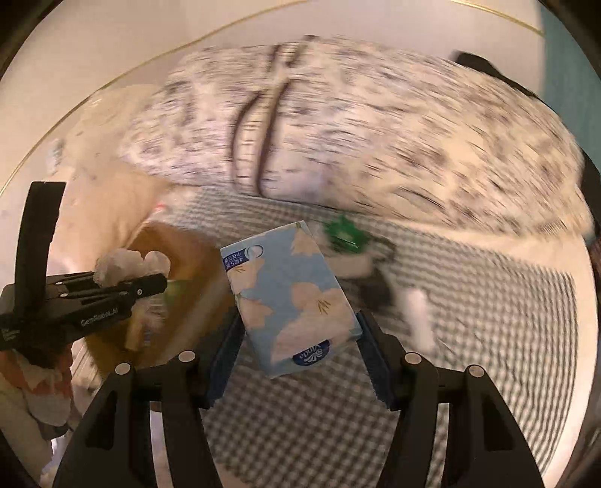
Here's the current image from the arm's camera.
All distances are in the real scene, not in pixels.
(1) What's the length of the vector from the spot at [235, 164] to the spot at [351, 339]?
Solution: Approximately 52.9 centimetres
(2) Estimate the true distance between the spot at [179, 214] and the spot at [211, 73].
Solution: Approximately 51.1 centimetres
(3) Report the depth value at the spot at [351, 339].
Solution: Approximately 11.7 centimetres
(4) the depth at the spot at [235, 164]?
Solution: Approximately 53.2 centimetres
